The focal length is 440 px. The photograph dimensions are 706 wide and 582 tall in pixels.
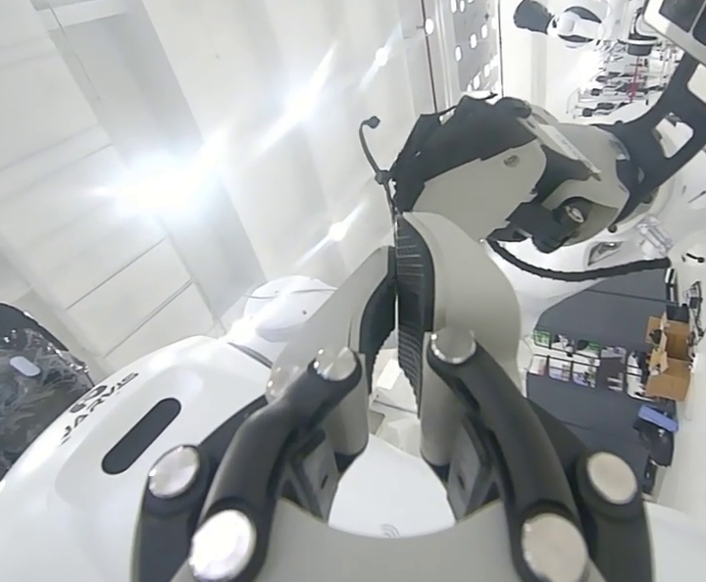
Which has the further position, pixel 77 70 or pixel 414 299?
pixel 77 70

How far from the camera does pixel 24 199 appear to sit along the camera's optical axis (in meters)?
4.00

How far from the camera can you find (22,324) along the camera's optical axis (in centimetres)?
62.3

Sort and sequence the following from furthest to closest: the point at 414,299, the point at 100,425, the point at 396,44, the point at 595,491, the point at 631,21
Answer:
the point at 396,44
the point at 631,21
the point at 100,425
the point at 414,299
the point at 595,491

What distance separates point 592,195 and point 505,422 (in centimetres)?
15.1

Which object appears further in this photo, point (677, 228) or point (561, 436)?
point (677, 228)

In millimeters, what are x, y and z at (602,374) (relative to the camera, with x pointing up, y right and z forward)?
(-885, 2721, 4604)

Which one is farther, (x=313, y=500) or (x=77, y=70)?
(x=77, y=70)

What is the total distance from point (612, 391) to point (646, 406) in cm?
32.7

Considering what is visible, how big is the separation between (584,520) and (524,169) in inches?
4.72

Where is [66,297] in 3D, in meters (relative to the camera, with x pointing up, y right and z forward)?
(-0.013, -2.703, 4.510)

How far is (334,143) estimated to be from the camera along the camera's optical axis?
570.2 cm

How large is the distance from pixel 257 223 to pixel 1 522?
16.533 ft

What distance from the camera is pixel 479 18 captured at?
6.19m

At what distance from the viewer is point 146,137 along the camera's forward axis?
442.1 centimetres

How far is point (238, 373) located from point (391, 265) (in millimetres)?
369

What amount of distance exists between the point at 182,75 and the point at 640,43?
396.3 centimetres

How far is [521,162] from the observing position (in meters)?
0.15

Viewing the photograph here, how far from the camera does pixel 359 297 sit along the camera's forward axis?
0.10 meters

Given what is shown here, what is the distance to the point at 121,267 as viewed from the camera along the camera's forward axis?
468.7cm

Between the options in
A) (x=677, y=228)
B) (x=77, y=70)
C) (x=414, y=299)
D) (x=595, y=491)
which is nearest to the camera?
(x=595, y=491)

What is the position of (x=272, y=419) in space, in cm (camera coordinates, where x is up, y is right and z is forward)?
(-2.1, -1.3, 7.8)

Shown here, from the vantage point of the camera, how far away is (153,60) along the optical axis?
4140mm
